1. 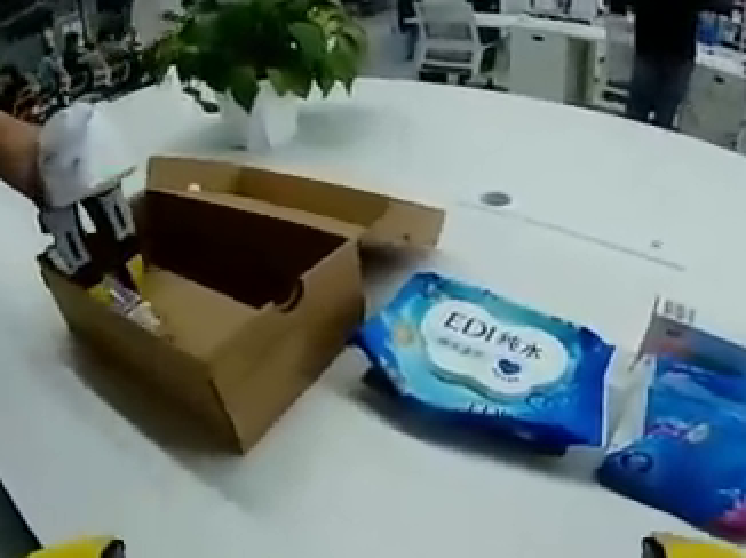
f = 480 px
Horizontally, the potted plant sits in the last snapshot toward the left.
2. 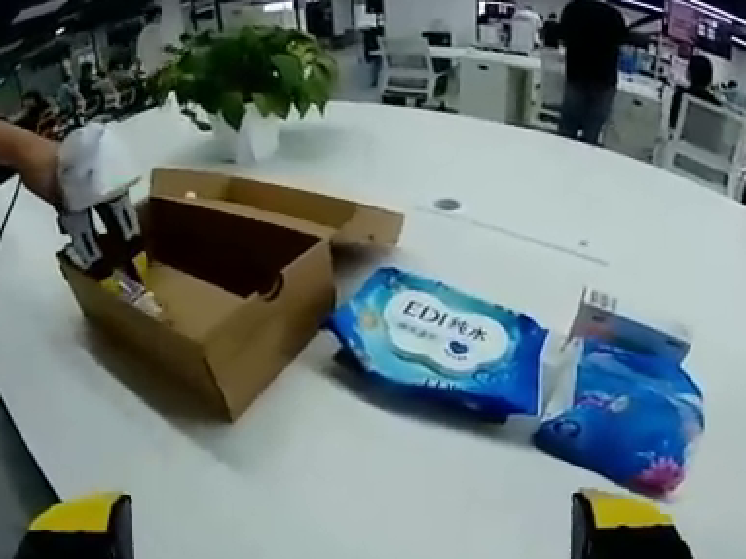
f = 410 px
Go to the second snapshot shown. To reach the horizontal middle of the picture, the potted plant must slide right.
